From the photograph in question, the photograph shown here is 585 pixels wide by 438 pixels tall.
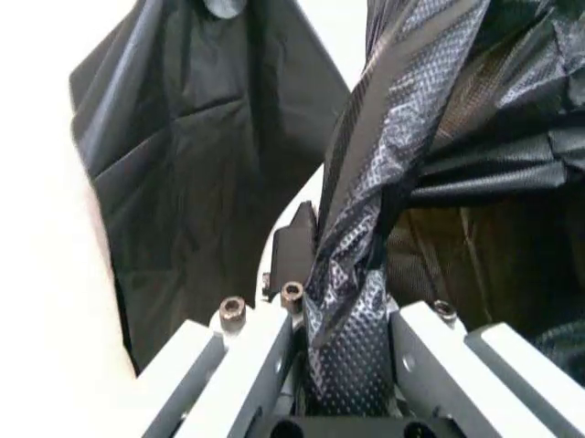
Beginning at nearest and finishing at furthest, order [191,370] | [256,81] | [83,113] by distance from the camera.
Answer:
[191,370], [83,113], [256,81]

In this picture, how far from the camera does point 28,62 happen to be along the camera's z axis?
19.7 cm

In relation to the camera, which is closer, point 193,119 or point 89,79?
point 89,79

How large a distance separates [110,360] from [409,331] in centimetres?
33.1

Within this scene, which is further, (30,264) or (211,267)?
(211,267)

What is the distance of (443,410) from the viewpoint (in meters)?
0.068

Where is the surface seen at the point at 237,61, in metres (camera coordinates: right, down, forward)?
(-0.053, -0.119, 0.294)

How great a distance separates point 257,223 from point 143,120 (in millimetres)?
184

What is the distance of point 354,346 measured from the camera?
0.083m

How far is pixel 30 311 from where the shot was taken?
0.791 ft

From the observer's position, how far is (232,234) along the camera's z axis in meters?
0.375

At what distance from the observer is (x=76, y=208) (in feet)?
0.800

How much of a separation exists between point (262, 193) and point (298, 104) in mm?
95

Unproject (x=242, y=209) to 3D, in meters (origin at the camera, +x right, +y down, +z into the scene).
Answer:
(-0.060, -0.011, 0.368)

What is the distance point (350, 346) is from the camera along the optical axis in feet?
0.273

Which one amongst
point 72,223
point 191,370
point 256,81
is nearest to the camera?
point 191,370

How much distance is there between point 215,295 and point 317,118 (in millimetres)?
210

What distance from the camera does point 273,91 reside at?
31.6cm

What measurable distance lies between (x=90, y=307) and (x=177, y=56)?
19.3 centimetres

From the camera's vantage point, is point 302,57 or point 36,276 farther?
point 302,57

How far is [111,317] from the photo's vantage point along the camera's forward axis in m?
0.297

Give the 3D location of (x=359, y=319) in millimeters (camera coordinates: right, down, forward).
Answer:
(19, 21, 84)
